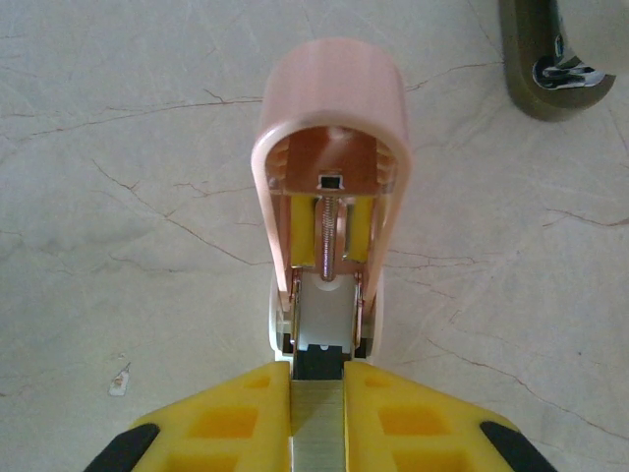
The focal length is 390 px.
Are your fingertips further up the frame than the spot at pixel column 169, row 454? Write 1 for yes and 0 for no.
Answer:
1
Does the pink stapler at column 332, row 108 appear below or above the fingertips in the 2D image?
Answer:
above
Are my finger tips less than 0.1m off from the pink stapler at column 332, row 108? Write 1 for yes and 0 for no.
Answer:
1
